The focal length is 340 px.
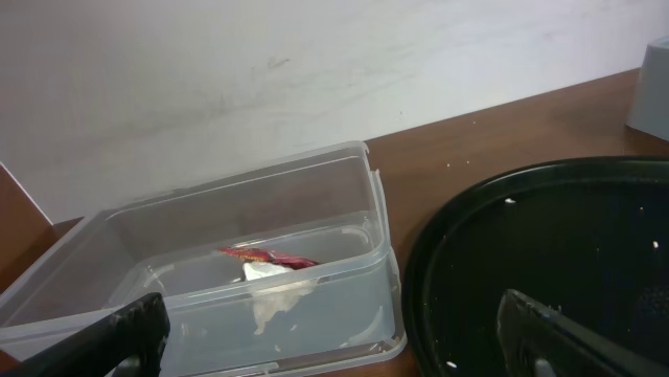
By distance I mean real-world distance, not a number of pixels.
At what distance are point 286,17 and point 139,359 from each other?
0.534 metres

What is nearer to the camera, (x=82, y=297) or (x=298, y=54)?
(x=82, y=297)

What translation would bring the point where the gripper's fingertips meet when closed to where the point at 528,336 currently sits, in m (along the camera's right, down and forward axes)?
(0.047, 0.002, -0.015)

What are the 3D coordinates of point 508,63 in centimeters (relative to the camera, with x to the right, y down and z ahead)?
(30.0, -21.8, 58.3)

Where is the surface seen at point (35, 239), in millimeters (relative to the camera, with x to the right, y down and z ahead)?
(-554, 92, 620)

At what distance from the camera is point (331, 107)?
1.953 feet

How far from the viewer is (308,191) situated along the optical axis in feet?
1.290

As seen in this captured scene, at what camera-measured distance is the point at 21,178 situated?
612 mm

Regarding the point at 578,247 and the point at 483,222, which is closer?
the point at 578,247

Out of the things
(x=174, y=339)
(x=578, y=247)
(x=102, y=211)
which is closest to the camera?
(x=174, y=339)

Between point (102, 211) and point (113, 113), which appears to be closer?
point (102, 211)

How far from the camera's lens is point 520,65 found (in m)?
0.587

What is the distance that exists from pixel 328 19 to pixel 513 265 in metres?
0.435

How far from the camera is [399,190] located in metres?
0.462

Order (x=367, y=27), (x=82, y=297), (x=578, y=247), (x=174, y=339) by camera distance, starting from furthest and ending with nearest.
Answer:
(x=367, y=27) → (x=82, y=297) → (x=578, y=247) → (x=174, y=339)

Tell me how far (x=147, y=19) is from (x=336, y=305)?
516 mm

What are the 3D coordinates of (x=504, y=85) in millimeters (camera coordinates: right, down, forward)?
(302, -185, 602)

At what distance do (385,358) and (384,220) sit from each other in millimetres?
102

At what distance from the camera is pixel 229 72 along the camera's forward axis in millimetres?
552

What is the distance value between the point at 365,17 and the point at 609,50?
43.9 centimetres

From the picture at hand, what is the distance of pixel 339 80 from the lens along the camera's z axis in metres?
0.574

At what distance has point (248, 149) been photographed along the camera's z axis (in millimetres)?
622

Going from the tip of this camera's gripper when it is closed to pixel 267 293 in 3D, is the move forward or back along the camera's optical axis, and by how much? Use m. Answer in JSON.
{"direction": "forward", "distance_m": 0.127}

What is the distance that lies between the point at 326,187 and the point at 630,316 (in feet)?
0.926

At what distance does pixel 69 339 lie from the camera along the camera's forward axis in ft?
0.220

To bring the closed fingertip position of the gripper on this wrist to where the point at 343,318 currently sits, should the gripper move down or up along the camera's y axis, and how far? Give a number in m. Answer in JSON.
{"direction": "down", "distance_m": 0.059}

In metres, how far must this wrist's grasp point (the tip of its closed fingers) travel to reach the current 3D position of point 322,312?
0.152
